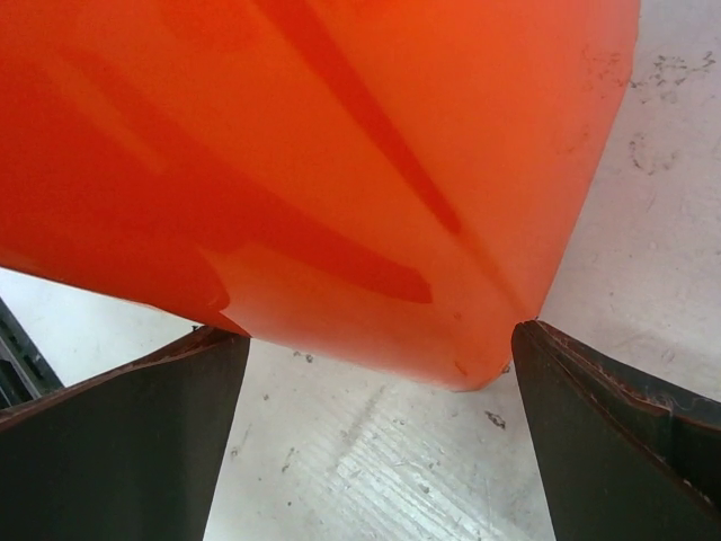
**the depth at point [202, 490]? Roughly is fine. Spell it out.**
twelve centimetres

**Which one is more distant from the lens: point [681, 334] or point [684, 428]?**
point [681, 334]

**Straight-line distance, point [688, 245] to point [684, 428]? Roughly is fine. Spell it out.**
seventeen centimetres

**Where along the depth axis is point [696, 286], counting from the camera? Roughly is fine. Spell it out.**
twenty centimetres

